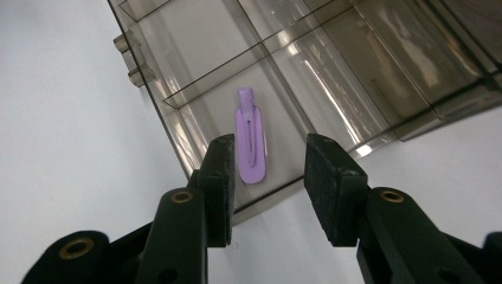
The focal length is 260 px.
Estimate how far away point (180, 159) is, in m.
0.15
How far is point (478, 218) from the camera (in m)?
0.13
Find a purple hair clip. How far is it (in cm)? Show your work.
Position in the image: (252, 144)
Edges: (248, 87), (252, 183)
Span in pixels = √((252 − 248)² + (183 − 87)²) = 96 px
Actual span ≈ 5.3 cm
Depth = focal length × actual span ÷ span in pixels = 260 × 5.3 ÷ 96 = 14.4 cm
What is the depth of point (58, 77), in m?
0.18
